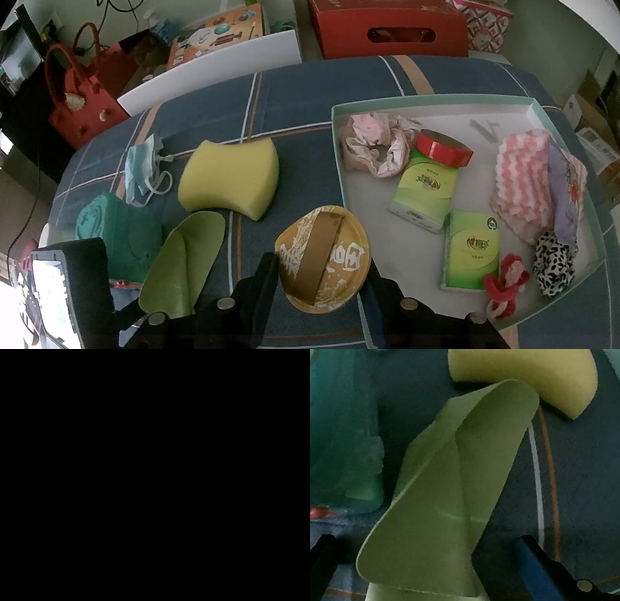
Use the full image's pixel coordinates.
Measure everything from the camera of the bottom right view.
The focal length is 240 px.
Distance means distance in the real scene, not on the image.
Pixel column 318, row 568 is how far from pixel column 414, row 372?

Around 10.9cm.

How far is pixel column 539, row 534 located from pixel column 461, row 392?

Around 8.1cm.

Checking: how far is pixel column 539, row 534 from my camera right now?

Around 10.2cm.

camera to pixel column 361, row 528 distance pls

Around 9.2cm.

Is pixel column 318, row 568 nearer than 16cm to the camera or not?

Yep.

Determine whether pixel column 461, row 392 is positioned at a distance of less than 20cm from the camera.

Yep.

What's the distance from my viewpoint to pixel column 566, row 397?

Around 11.3cm.

